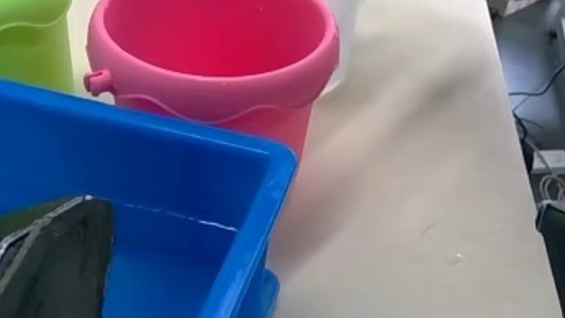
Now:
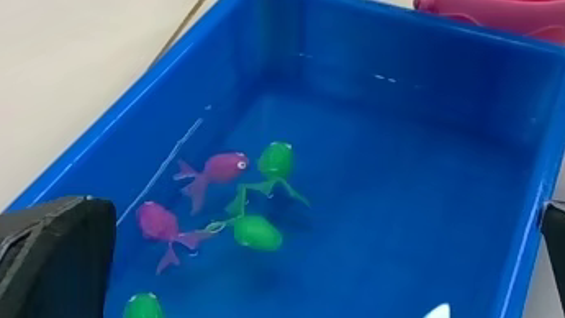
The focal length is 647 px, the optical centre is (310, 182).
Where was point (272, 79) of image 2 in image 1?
out of view
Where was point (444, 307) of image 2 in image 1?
out of view
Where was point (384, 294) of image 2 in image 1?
out of view
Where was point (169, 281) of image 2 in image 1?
out of view
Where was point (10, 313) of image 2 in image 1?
on the gripper
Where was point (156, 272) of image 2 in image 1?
out of view
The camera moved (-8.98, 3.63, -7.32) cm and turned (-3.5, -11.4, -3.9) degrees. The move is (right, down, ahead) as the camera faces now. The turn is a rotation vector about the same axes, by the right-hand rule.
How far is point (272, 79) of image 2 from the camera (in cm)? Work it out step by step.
Same point in image 1: out of view, so can't triangulate
Depth ≈ 39.3 cm
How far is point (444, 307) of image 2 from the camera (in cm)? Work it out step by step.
Same point in image 1: out of view, so can't triangulate
Depth ≈ 28.7 cm
